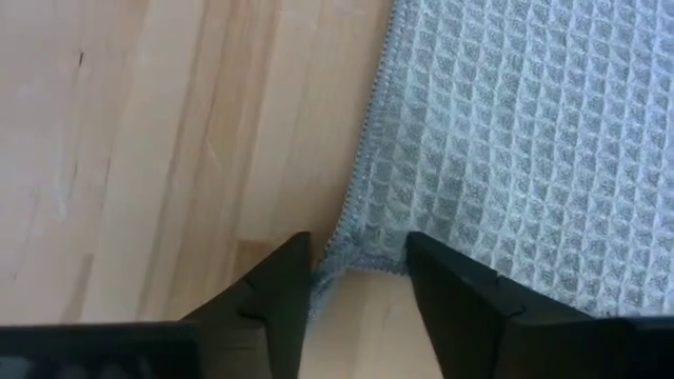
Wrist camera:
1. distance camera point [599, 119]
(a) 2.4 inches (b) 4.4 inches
b
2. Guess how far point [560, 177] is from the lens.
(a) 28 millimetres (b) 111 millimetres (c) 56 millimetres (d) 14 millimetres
b
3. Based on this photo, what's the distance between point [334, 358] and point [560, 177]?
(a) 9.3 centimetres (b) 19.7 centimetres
a
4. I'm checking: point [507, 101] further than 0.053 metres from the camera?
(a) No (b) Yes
b
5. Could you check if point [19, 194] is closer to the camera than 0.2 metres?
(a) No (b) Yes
b
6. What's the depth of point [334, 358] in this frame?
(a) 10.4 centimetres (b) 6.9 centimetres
a
